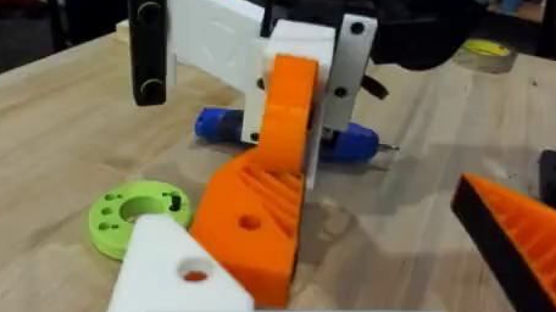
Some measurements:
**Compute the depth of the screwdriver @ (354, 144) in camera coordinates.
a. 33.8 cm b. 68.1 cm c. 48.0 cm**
c

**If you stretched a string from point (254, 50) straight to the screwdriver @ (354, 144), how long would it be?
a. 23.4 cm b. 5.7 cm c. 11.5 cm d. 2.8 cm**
a

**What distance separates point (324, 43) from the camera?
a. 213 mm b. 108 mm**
a

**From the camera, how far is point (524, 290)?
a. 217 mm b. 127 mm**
b

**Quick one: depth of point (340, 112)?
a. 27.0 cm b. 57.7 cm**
a

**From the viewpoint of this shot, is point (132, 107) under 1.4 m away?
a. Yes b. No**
a

